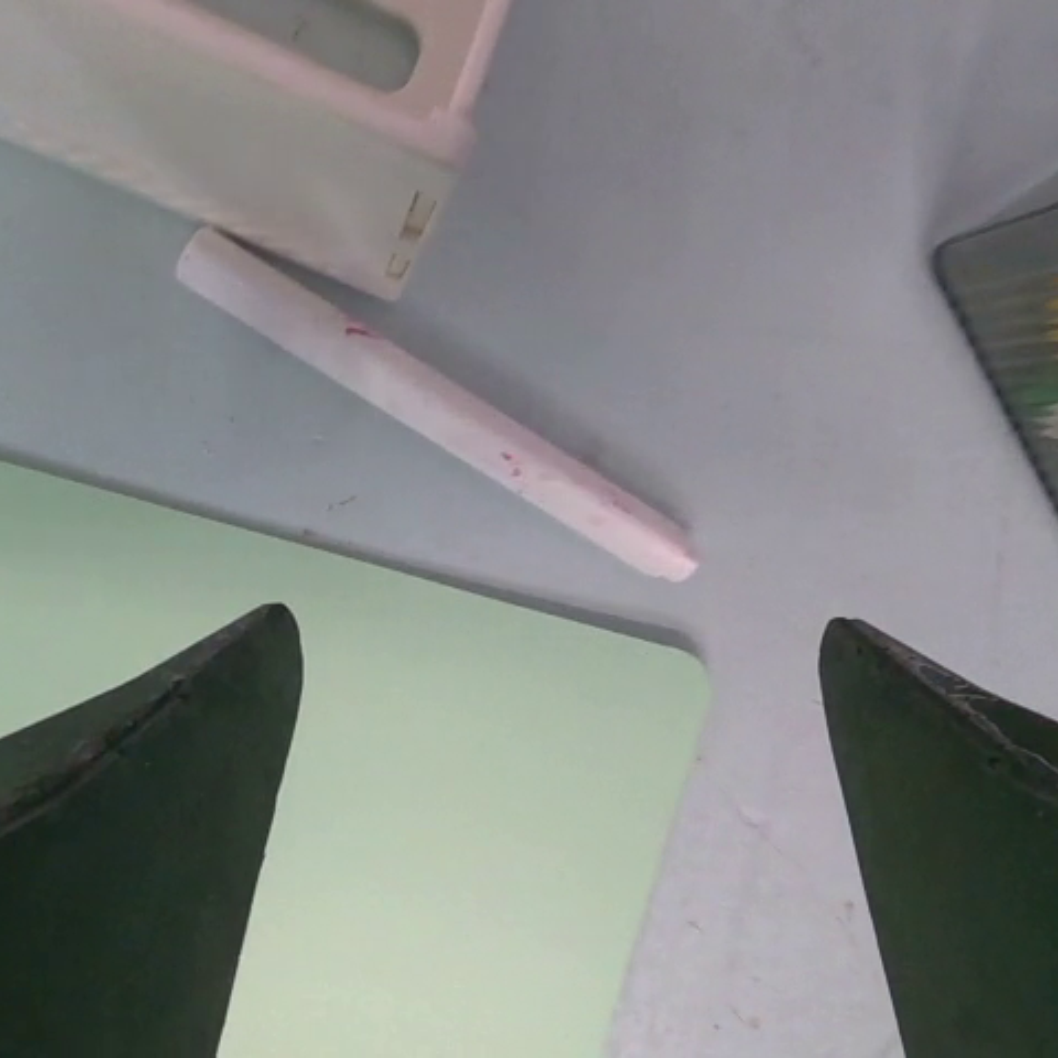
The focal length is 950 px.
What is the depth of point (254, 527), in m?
0.196
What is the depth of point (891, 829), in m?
0.117
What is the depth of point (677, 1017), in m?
0.227
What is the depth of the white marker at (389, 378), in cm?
19.7
